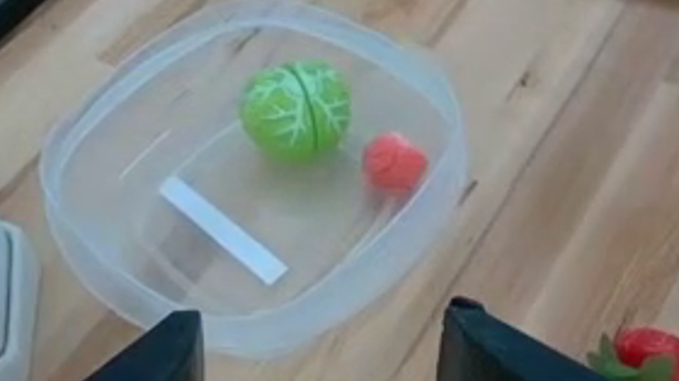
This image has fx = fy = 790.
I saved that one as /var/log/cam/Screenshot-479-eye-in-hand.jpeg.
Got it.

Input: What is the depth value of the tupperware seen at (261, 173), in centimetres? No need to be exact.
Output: 39 centimetres or so.
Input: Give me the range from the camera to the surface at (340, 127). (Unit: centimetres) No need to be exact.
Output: 37 centimetres, roughly.
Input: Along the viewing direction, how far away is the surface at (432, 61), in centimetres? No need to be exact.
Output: I'd estimate 43 centimetres.
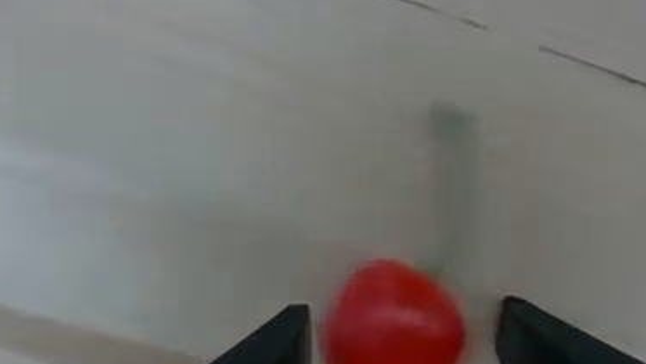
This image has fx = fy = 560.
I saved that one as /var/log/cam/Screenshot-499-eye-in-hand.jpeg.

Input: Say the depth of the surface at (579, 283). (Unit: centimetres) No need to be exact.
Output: Roughly 10 centimetres from the viewpoint.
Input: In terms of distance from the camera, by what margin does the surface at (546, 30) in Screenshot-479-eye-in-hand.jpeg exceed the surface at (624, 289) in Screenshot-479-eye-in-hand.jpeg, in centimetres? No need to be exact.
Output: Roughly 10 centimetres farther from the camera.
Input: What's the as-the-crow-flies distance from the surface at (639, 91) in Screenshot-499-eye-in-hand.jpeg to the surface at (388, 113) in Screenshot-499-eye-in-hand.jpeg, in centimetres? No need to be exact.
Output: ~5 centimetres
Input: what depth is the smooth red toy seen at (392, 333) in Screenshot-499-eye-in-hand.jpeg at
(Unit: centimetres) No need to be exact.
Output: About 10 centimetres.
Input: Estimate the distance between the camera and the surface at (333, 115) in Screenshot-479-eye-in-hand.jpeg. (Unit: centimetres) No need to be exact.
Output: It's about 36 centimetres away.
